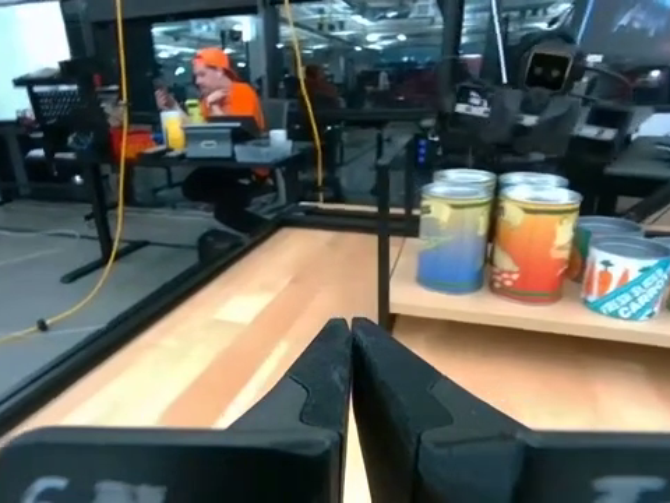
**Question:** fingertips—the salmon can located at 538,208 distance? [inches]
**Answer:** 13.7 inches

**Question:** Is the blue patterned can located at 630,260 leftwards compared to the claw?
**Answer:** No

**Question:** How much does the wrist need to advance for the fingertips to be even with the blue patterned can located at 630,260? [inches]
**Answer:** 10.1 inches

